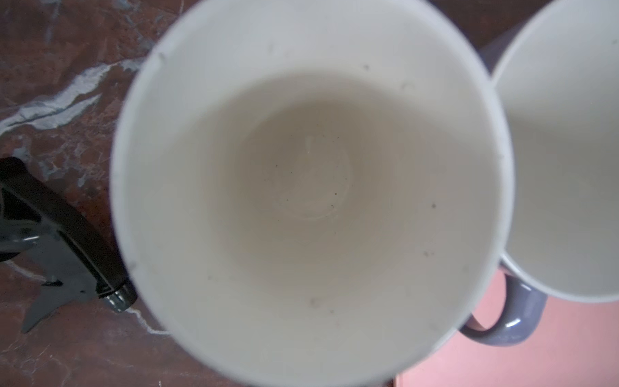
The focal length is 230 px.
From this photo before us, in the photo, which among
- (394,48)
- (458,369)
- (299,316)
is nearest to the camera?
(394,48)

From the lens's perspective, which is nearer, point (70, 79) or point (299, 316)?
point (299, 316)

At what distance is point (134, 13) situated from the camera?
0.141 meters

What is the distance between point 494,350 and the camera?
0.528 ft

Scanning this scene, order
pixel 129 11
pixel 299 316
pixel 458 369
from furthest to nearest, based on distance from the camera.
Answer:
1. pixel 458 369
2. pixel 129 11
3. pixel 299 316

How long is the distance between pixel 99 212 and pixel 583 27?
242mm

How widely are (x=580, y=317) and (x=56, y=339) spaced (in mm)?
366

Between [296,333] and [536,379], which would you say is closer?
[296,333]

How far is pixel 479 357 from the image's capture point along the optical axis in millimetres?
161

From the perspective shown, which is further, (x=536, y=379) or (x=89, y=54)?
(x=536, y=379)

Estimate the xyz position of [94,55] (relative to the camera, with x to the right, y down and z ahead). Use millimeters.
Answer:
(-130, -78, 143)

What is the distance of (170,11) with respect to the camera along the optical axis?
0.462 ft

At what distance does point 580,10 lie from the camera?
2.48 inches

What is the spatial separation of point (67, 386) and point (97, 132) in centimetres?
16.7

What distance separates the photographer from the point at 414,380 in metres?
0.162

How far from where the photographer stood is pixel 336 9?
1.79 inches

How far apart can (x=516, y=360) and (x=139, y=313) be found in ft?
0.878

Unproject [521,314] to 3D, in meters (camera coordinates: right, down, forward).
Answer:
(0.078, 0.042, 0.083)

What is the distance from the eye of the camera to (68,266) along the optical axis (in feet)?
0.424

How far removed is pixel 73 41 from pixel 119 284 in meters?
0.139

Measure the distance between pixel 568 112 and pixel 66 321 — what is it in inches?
11.88

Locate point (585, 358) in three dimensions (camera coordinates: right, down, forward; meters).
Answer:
(0.201, 0.112, 0.162)

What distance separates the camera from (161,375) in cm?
16.4
